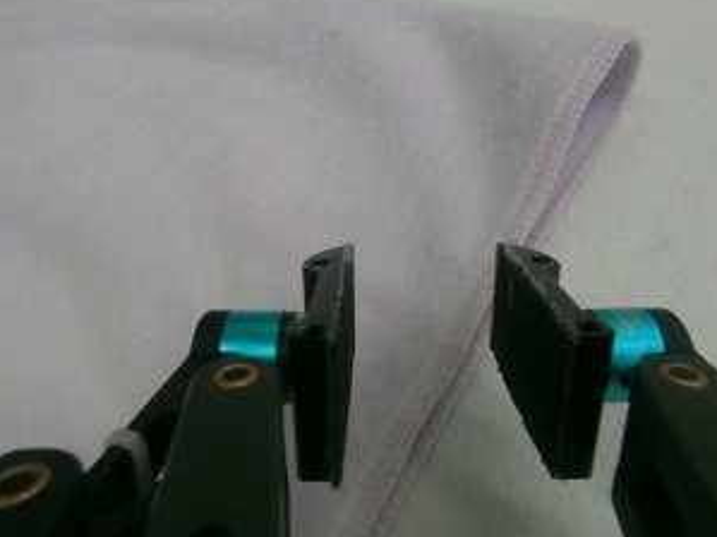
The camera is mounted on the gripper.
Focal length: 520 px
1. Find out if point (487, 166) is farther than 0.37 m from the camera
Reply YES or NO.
NO.
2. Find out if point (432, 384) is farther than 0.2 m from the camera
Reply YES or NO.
NO.
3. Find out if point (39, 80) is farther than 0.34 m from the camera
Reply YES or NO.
NO.
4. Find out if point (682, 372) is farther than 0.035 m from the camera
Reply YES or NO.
YES.
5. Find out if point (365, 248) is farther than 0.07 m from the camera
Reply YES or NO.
YES.
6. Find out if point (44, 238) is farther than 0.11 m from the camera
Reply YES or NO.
YES.
